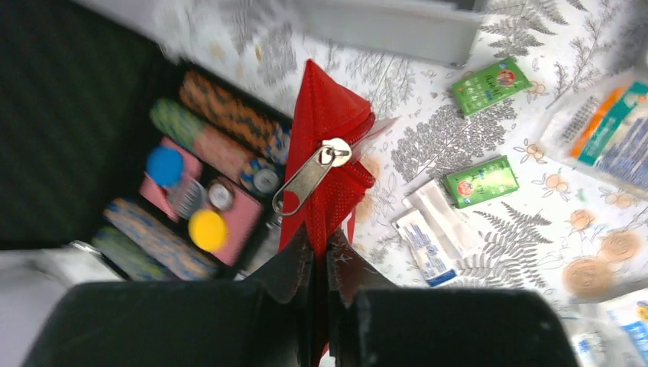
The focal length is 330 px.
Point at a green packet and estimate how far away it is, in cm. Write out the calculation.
Position in the image: (500, 80)
Edge pixels: (483, 70), (498, 101)
Span in the image = √((498 − 483)² + (101 − 70)²) = 34 px
Physical span ≈ 3.3 cm
Depth = focal length × physical span / span in the image = 330 × 3.3 / 34 = 32.0 cm
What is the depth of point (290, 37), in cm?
37.1
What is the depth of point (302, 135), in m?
0.11
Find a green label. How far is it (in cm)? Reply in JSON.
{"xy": [633, 99], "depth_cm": 29.9}
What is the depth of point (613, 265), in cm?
31.2
